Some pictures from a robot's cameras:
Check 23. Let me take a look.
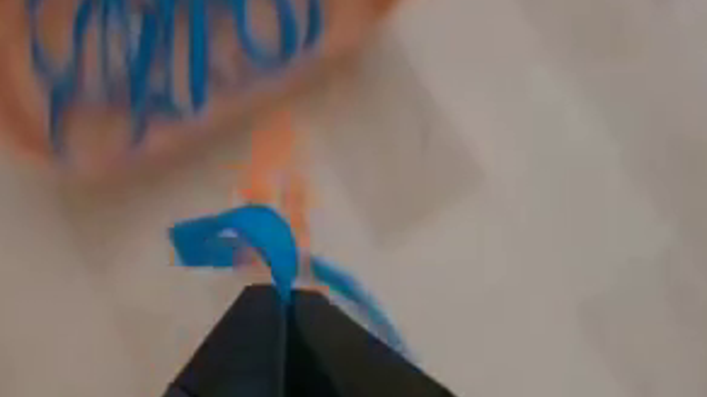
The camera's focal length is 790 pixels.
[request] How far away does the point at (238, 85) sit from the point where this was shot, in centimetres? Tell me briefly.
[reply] I'd estimate 28.1 cm.
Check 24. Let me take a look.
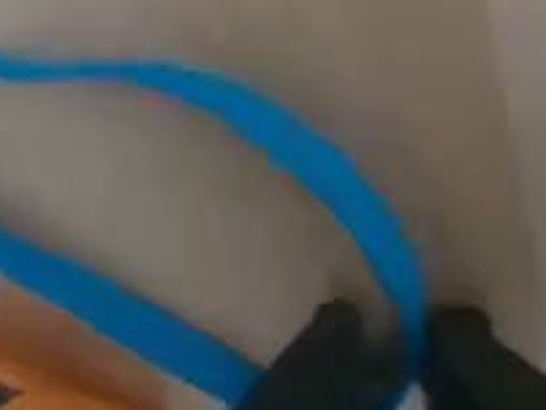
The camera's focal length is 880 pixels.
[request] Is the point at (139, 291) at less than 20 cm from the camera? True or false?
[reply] true
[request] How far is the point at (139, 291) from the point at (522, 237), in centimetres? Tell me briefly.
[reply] They're about 4.4 cm apart.
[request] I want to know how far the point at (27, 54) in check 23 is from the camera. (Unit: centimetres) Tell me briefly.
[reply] Depth: 26.9 cm.
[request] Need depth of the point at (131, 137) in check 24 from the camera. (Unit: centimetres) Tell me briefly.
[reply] Close to 9.8 cm.
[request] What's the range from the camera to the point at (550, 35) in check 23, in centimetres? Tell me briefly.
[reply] Estimated at 31.3 cm.
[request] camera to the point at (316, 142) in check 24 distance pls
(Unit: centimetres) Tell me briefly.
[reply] About 9.3 cm from the camera.
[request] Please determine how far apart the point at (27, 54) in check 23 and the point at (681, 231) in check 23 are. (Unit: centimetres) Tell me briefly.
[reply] I'd say 24.3 cm.
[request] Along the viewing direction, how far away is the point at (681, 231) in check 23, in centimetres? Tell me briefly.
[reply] It's about 30.2 cm away.
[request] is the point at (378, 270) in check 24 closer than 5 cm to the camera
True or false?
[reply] false
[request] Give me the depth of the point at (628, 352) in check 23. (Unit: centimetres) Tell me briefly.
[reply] It's 28.8 cm away.
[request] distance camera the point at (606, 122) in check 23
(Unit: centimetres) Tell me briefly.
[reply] Around 30.8 cm.
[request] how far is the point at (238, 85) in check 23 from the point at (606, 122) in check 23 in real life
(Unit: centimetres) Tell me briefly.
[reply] approx 13.6 cm
